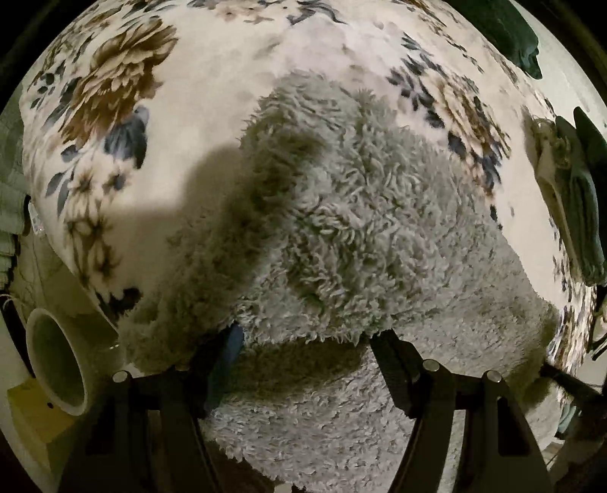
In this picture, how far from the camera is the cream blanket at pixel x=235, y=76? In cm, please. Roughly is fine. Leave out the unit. 13
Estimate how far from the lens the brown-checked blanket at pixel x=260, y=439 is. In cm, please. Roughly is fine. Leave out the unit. No brown-checked blanket in view.
